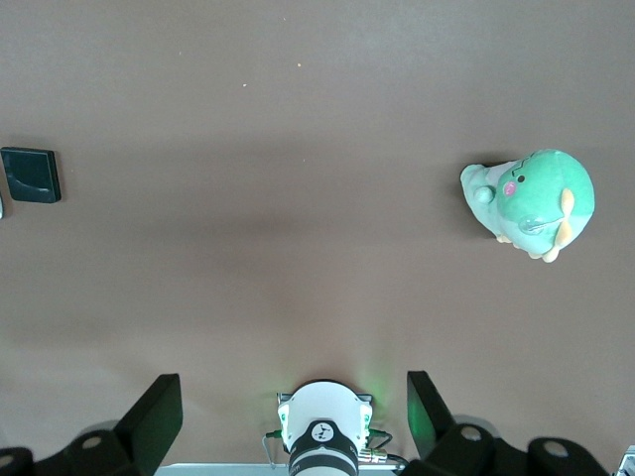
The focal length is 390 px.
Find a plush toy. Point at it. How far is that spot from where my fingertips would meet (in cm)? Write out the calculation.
Where the fingertips would meet: pixel (294, 379), depth ≈ 16.4 cm
Plush toy: pixel (534, 200), depth ≈ 43.0 cm
Ahead = object depth - fingertip depth = 43.0 - 16.4 = 26.6 cm
Right of the fingertips ≈ 25.2 cm
Down from the fingertips ≈ -10.3 cm
Distance = √(ahead² + right² + down²) = √(26.6² + 25.2² + (-10.3)²) = 38.1 cm
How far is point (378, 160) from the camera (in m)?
0.584
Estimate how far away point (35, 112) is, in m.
0.575
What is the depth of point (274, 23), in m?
0.519
